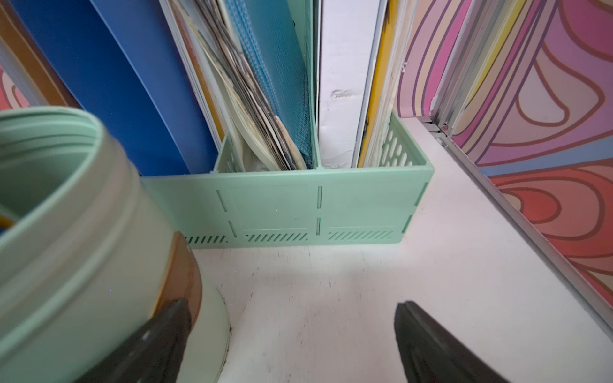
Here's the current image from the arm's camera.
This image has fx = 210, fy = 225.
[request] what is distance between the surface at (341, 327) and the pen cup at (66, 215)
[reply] Approximately 7 in.
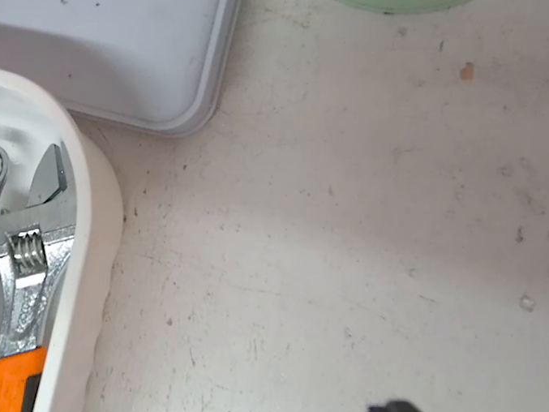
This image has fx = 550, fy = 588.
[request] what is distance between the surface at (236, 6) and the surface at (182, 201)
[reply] Approximately 3 in.
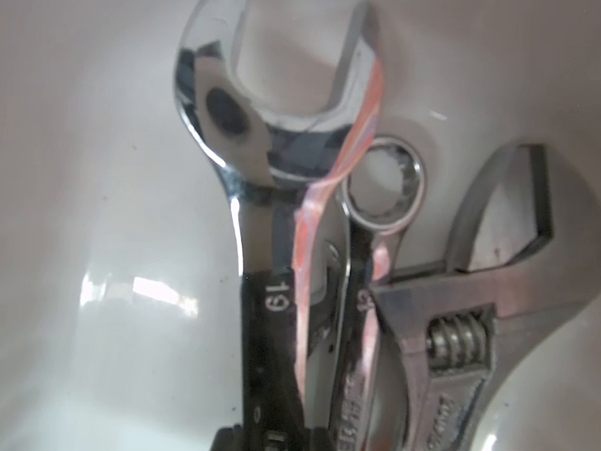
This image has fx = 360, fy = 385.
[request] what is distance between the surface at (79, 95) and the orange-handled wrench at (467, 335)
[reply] Approximately 4 in.
